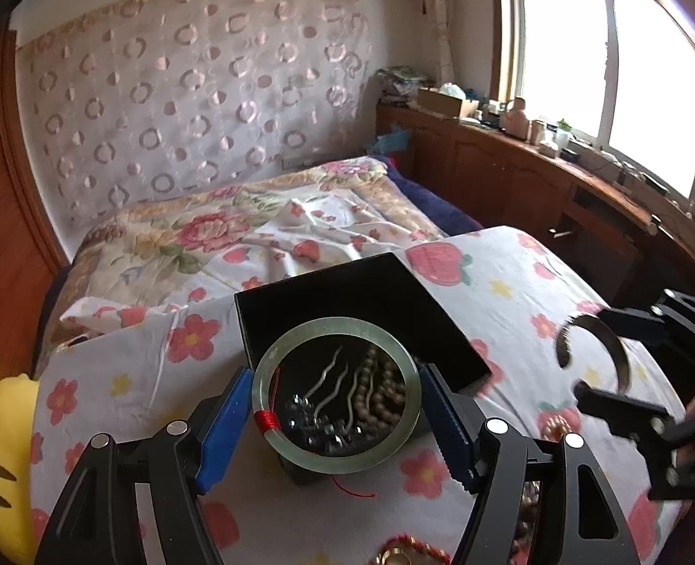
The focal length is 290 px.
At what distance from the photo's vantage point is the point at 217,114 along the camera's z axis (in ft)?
4.78

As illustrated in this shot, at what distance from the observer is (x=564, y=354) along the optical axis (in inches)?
8.68

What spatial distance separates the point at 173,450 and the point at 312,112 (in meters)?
2.07

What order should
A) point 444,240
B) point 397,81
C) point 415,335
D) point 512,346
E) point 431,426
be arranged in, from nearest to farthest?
point 431,426 < point 415,335 < point 512,346 < point 444,240 < point 397,81

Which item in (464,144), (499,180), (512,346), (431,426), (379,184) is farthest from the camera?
(464,144)

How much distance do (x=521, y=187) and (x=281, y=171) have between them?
5.104 ft

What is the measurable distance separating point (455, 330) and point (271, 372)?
11.8cm

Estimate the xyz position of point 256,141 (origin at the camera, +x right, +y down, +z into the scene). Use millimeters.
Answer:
(-599, -948, 1703)

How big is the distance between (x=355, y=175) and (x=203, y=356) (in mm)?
1102

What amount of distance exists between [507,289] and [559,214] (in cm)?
111.3

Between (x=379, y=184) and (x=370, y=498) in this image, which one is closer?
(x=370, y=498)

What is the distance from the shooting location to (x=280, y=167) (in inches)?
75.41

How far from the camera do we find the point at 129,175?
1371 mm

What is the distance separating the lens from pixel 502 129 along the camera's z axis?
1.35 meters

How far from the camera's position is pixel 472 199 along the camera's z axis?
1.47 metres

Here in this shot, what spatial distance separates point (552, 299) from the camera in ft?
0.92

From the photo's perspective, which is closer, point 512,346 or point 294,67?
point 512,346

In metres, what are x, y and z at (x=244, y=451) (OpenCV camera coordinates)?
(-0.069, 0.114, 0.162)

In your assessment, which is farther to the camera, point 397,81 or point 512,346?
point 397,81

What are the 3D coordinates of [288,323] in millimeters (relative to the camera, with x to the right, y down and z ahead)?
(-44, 30, 212)

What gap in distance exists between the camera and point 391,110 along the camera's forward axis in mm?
1788

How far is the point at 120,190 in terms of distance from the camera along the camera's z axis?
1388 mm

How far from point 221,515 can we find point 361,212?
906 mm
